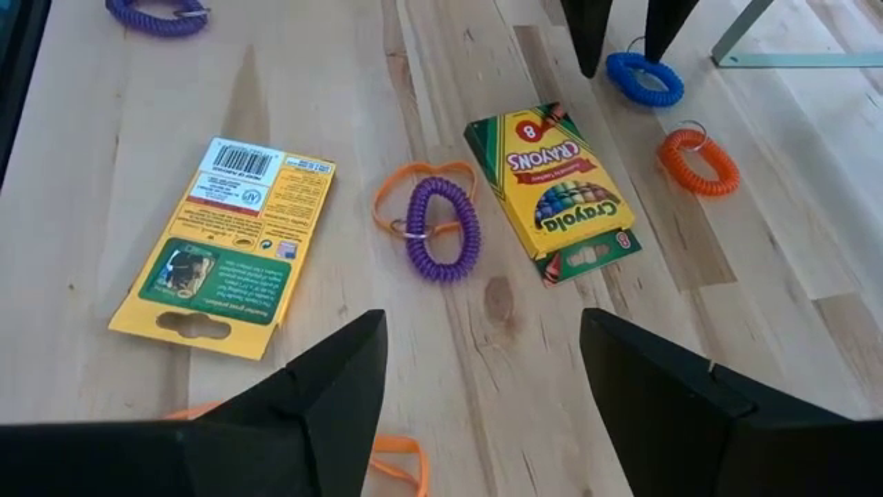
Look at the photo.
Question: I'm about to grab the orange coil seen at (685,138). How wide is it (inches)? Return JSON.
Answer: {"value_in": 2.2}

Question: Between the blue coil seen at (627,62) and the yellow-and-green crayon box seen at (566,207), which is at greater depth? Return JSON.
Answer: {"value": "blue coil"}

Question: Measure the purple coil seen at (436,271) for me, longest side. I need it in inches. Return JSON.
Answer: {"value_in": 2.3}

